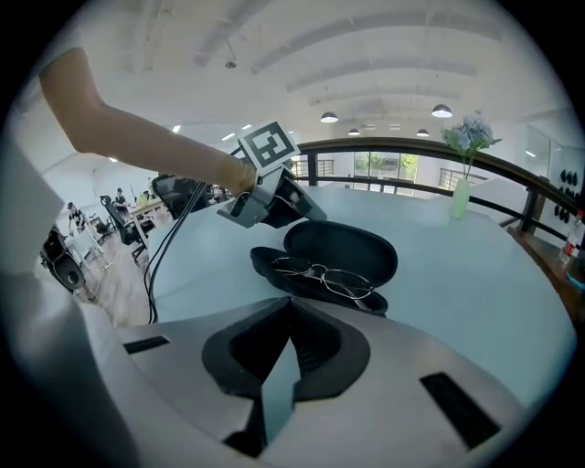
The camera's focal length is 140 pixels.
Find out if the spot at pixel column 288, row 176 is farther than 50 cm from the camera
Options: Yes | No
No

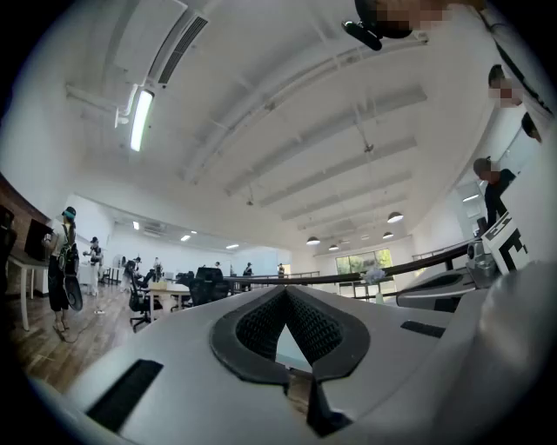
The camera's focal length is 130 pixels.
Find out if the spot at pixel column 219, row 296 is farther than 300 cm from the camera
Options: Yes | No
No

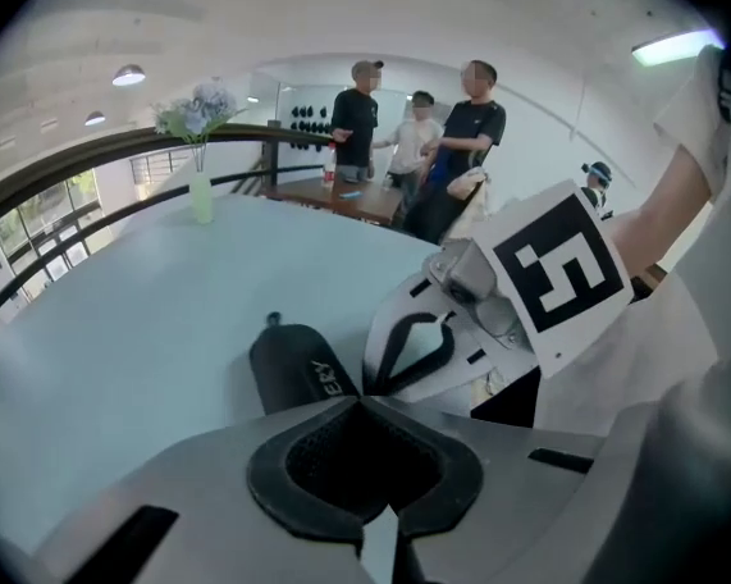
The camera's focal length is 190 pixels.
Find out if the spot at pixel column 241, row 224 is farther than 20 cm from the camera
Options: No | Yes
Yes

